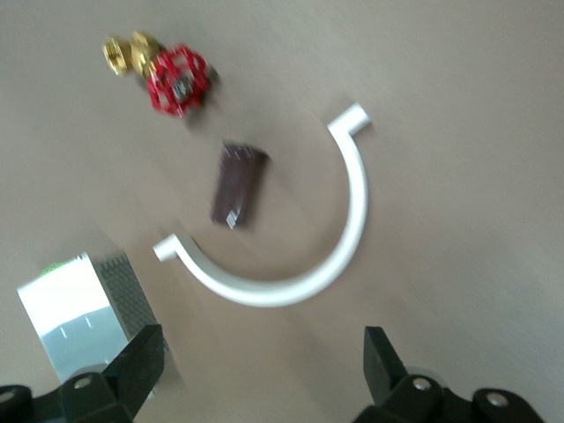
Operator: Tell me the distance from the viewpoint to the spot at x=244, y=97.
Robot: 267 millimetres
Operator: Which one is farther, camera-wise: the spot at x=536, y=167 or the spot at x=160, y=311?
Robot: The spot at x=160, y=311
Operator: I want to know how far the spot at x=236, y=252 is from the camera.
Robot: 289 millimetres
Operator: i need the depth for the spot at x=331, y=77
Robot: 247 millimetres
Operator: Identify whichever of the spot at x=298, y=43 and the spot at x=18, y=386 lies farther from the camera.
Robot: The spot at x=298, y=43
